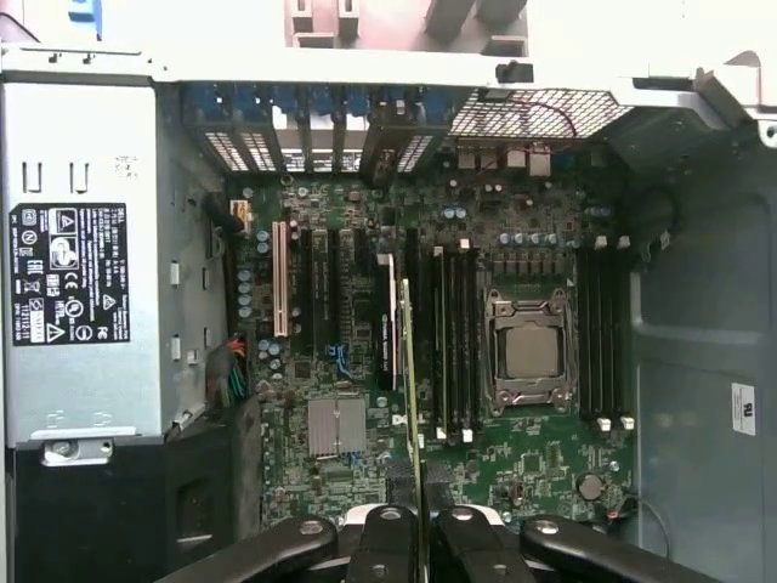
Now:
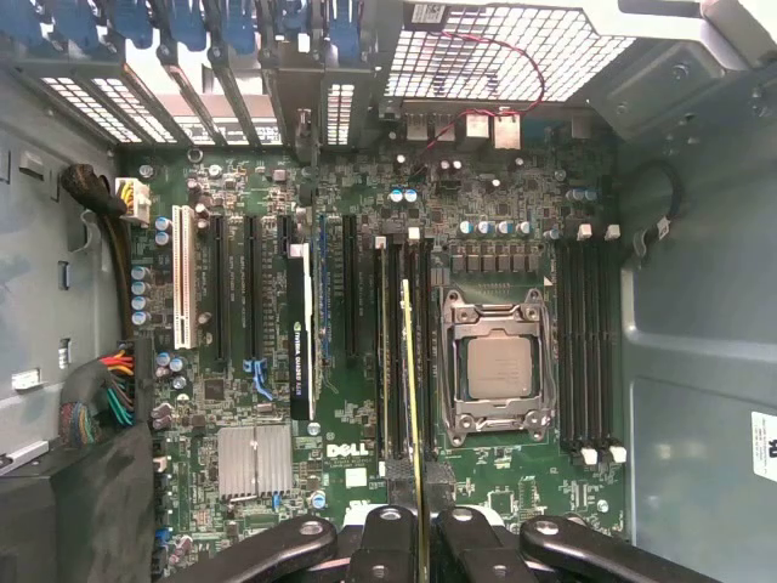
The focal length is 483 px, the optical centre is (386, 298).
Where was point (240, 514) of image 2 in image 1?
[323, 470]
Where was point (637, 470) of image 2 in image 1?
[643, 436]
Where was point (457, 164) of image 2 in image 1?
[498, 187]
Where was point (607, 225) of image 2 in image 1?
[619, 236]
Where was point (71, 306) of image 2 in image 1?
[207, 302]
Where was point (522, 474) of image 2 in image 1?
[549, 439]
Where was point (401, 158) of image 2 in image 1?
[453, 182]
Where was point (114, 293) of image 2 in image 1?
[224, 291]
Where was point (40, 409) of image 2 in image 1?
[199, 380]
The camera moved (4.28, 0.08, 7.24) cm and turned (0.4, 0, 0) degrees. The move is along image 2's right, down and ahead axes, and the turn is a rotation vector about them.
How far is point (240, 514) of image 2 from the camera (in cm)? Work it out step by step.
Match in image 1: (323, 470)
Lens distortion: small
Without the rotation = (323, 470) rotated by (-0.4, 0, 0) degrees = (323, 474)
Disparity in x = 323 - 240 = 83 px
Pixels from centre = 323 - 386 = -63 px
Depth = (focal length * move right - pixels from centre * move ahead) / disparity = (483 * 4.28 - (-63) * 7.24) / 83 = (2067.24 - (-456.12)) / 83 = 2523.36 / 83 = 30.4 cm
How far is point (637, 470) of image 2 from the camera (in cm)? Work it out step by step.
Match in image 1: (643, 436)
Lens distortion: small
Without the rotation = (643, 436) rotated by (-0.4, 0, 0) degrees = (644, 440)
Disparity in y = 440 - 470 = -30 px
Pixels from centre = 440 - 298 = 142 px
Depth = (focal length * move down - pixels from centre * move ahead) / disparity = (483 * 0.08 - 142 * 7.24) / (-30) = (38.64 - 1028.08) / (-30) = -989.44 / (-30) = 33.0 cm
